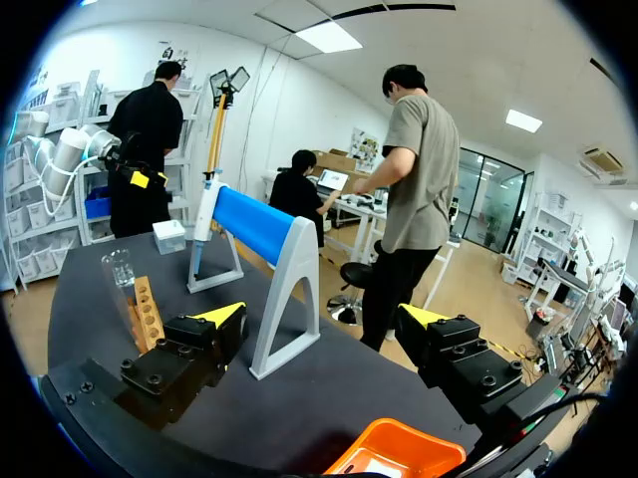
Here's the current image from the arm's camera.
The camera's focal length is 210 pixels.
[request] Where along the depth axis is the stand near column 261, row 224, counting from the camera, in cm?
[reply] 28.8cm
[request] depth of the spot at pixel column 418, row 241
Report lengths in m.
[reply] 0.785m
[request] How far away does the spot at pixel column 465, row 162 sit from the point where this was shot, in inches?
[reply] 170.9in
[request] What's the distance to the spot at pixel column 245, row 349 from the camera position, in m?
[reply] 0.337m
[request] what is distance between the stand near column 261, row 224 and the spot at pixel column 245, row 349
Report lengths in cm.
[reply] 24.5cm
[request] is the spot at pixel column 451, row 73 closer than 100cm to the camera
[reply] No
